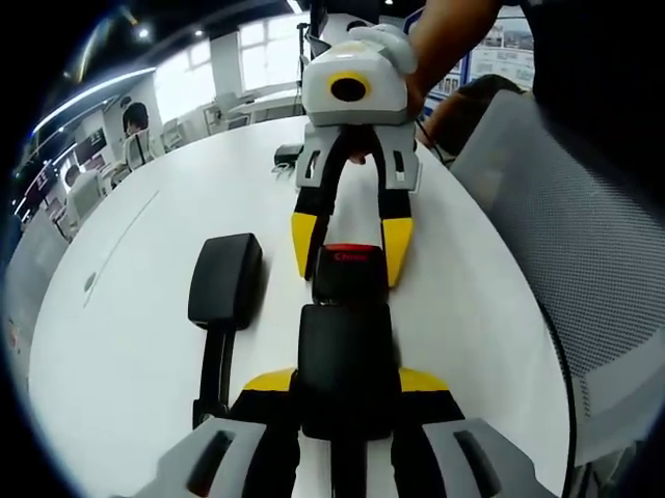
Query: How far into the scene is the spot at pixel [216, 184], counting from the camera?
Result: 30.0 cm
Query: How far into the scene is the spot at pixel [275, 122], counting from the camera?
Result: 56.5 cm
Query: How far into the scene is the spot at pixel [428, 367], counting from the camera?
Result: 12.3 cm
